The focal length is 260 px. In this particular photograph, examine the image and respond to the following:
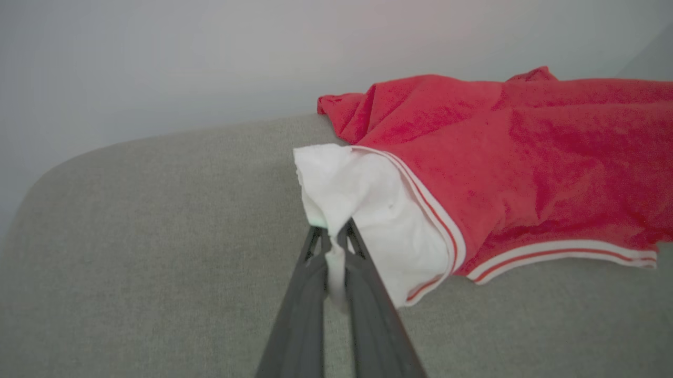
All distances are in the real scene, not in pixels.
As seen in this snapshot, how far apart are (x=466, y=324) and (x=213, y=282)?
220 millimetres

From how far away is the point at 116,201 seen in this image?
0.960ft

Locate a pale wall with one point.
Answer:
(157, 52)

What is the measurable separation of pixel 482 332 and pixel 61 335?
369 mm

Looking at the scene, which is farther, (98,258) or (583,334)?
(98,258)

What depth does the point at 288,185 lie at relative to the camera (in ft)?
0.943

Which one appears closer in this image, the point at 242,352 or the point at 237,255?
the point at 242,352

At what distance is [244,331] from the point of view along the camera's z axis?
0.210 m

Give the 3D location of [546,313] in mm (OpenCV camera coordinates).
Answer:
(176, 108, 208)

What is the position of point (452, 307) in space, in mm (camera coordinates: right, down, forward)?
(97, 103, 213)

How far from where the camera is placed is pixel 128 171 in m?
0.317

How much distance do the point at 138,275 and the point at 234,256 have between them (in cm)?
9.5

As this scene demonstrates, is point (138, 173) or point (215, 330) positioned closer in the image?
point (215, 330)

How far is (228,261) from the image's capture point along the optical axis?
0.794 feet

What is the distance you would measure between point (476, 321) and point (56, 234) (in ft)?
1.451

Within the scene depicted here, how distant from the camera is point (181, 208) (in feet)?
0.912

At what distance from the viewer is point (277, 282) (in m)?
0.230

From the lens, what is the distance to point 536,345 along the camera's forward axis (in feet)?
0.643
